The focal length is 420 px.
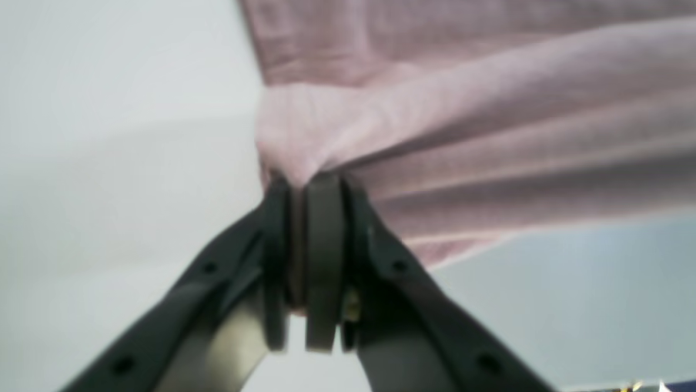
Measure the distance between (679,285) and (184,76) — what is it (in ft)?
0.934

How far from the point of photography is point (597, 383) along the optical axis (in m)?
0.233

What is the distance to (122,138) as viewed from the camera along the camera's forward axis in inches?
9.40

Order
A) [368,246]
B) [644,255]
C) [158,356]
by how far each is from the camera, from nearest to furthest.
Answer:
1. [158,356]
2. [368,246]
3. [644,255]

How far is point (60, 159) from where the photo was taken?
0.799ft

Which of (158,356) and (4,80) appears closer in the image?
(158,356)

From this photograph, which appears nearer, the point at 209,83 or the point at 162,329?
the point at 162,329

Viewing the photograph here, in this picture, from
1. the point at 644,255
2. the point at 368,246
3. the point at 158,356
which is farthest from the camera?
the point at 644,255

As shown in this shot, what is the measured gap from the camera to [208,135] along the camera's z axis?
234 mm

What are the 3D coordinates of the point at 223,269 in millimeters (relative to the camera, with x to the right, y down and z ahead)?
(-25, 15, 82)

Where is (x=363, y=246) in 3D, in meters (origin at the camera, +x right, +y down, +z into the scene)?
(0.003, 0.011, 0.091)

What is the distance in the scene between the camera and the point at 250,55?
22.8 centimetres

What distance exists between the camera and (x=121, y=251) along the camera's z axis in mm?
246

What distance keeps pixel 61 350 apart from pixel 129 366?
0.262 metres

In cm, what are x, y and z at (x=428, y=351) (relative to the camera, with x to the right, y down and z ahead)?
(1.3, 2.5, 6.7)

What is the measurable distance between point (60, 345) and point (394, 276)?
27.8cm

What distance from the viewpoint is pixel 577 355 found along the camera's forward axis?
233 millimetres

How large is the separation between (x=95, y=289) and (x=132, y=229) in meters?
0.049

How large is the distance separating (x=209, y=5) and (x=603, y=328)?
273mm

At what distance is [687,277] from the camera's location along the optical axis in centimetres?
22.5

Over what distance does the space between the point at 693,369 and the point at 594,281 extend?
70mm

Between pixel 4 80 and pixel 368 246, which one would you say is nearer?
pixel 368 246

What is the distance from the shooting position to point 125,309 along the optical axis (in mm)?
249
